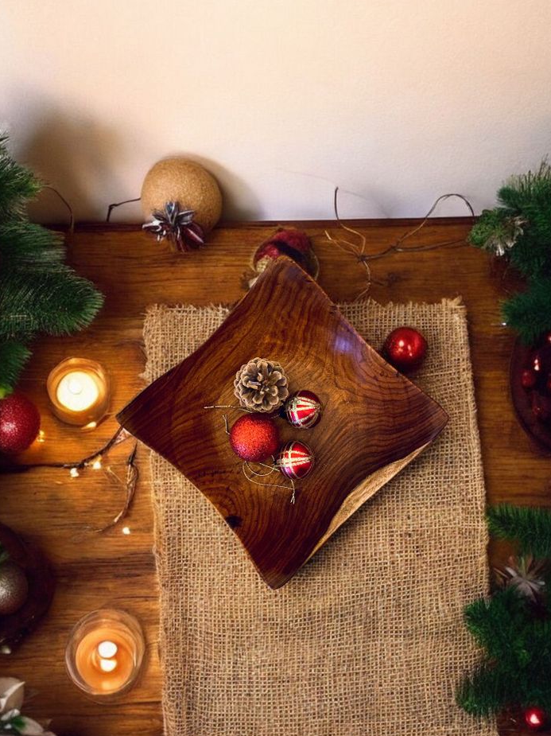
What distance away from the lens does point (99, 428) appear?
929mm

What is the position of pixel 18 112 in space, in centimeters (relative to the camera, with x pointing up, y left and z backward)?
(32, 32, -82)

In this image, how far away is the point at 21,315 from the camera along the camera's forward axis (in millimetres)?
786

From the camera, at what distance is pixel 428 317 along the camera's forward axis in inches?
36.4

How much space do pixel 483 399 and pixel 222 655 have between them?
500 millimetres

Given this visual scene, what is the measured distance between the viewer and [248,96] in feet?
2.62

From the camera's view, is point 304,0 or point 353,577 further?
point 353,577

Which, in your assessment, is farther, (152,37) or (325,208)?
(325,208)

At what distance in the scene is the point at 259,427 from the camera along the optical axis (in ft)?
2.59

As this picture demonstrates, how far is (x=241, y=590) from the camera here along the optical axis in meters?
0.87

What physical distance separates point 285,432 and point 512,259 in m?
0.37

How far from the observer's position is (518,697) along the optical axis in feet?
2.58

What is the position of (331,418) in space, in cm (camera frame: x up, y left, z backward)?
(-7, -7, -85)

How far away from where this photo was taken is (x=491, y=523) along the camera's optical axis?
2.65 feet

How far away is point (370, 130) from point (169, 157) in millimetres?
272

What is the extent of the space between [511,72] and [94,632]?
34.3 inches

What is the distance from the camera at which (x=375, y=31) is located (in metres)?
0.72

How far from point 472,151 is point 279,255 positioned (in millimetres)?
296

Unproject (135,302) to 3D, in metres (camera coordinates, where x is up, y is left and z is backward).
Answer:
(0.09, 0.20, -0.96)

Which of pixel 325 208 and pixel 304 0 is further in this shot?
pixel 325 208

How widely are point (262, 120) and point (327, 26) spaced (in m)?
0.15
